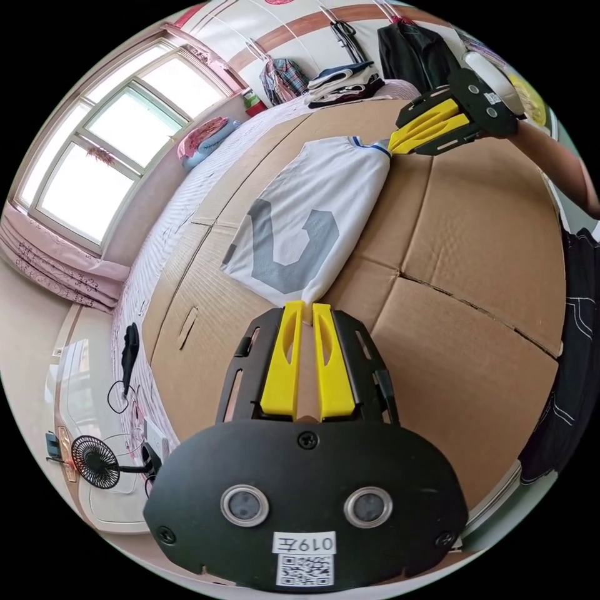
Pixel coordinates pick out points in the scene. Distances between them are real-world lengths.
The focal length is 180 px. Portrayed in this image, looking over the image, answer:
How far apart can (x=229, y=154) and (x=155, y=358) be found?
1.19 metres

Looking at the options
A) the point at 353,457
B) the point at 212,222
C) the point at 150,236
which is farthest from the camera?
the point at 150,236

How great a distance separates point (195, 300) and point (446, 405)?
47.3 centimetres

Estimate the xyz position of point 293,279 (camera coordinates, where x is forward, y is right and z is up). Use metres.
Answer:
(0.224, -0.012, 0.032)

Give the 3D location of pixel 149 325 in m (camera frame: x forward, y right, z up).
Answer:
(0.510, -0.579, -0.083)

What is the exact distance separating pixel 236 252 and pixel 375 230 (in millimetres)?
225

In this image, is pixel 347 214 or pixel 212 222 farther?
pixel 212 222

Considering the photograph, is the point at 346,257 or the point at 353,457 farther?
the point at 346,257

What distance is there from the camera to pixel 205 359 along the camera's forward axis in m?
0.29

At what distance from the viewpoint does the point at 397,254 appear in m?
0.18

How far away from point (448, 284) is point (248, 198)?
461mm

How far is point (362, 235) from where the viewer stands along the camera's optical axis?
21.0cm

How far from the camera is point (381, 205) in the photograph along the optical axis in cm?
20.9

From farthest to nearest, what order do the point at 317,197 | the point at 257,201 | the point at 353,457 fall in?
1. the point at 257,201
2. the point at 317,197
3. the point at 353,457

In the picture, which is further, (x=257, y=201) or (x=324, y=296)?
(x=257, y=201)

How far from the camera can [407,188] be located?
0.20m

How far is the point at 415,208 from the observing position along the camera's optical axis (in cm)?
18.5

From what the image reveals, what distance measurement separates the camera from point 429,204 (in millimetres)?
177

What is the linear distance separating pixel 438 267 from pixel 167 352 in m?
0.59

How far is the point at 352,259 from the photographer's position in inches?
8.21

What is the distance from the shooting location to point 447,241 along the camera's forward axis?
0.16m

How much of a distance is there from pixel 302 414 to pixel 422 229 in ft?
0.87

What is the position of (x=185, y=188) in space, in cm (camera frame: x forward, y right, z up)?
(110.1, -99.4, 98.2)
